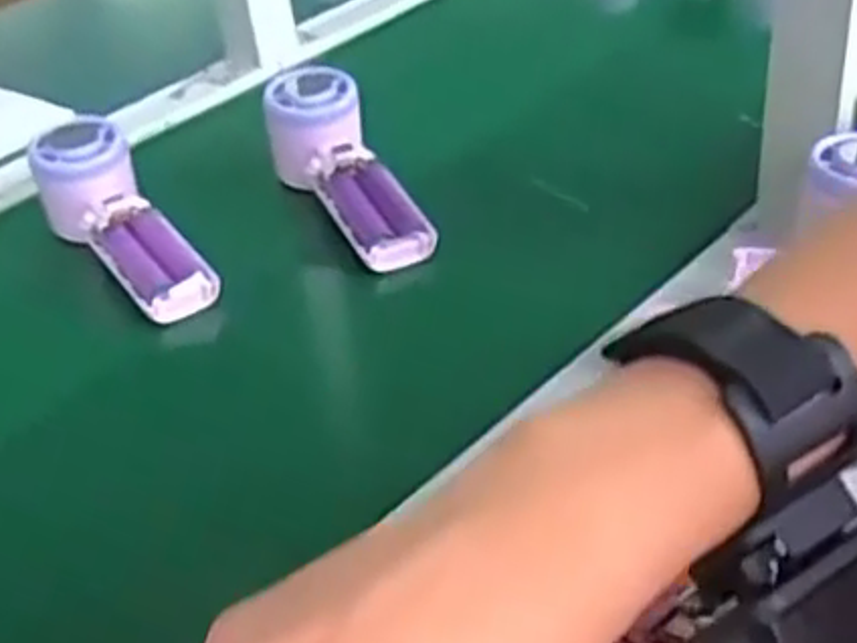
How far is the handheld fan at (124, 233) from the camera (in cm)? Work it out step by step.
Edge pixels: (51, 127), (182, 320)
True size ≈ 13.1 cm
Apparent size = √((182 − 51)² + (320 − 127)²) = 233 px
Focal length ≈ 1170 px
Distance from the camera = focal length × true size / apparent size = 1170 × 13.1 / 233 = 65.8 cm
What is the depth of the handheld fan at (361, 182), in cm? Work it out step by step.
Edge pixels: (285, 71), (395, 272)
True size ≈ 13.3 cm
Apparent size = √((395 − 285)² + (272 − 71)²) = 229 px
Distance from the camera = focal length × true size / apparent size = 1170 × 13.3 / 229 = 68.0 cm
